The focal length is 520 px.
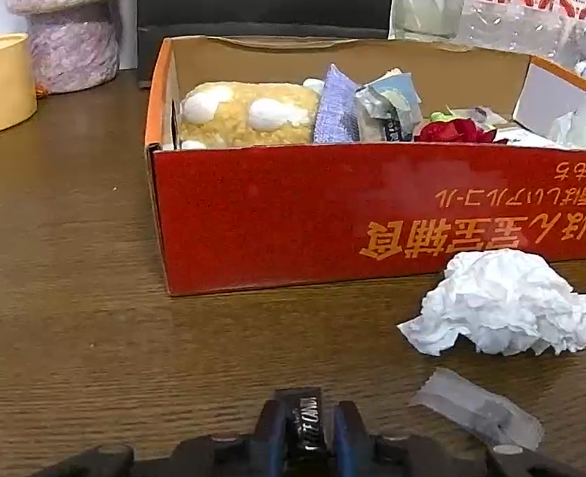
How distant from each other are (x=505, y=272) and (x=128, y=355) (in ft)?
0.517

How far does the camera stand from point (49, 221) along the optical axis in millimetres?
282

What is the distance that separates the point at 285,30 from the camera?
496 millimetres

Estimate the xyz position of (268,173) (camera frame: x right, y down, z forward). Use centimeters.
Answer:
(-1.0, -2.5, 19.8)

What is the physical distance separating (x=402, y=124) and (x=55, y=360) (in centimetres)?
20.4

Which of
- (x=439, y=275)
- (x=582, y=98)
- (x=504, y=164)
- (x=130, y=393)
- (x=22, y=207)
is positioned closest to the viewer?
(x=130, y=393)

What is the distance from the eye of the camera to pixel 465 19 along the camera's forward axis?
569mm

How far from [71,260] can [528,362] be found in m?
0.223

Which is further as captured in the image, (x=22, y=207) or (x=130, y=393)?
(x=22, y=207)

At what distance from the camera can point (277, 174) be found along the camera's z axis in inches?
7.84

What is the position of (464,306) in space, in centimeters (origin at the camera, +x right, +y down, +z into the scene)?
(6.7, 2.6, 19.3)

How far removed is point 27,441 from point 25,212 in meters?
0.175

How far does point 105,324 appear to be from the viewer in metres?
0.211

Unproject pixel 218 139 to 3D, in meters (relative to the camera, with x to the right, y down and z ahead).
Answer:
(-0.045, -0.061, 0.310)

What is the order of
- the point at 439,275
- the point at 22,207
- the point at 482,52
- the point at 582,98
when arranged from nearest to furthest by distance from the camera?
1. the point at 439,275
2. the point at 22,207
3. the point at 582,98
4. the point at 482,52

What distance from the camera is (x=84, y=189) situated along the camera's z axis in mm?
316

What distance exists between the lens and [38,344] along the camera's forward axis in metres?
0.198

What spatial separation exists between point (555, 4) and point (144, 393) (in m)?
0.655

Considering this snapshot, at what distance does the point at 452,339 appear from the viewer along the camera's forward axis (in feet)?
0.635

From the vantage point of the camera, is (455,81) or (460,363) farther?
(455,81)

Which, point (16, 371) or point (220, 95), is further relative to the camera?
point (220, 95)

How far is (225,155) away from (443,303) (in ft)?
0.333

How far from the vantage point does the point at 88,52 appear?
0.491 meters
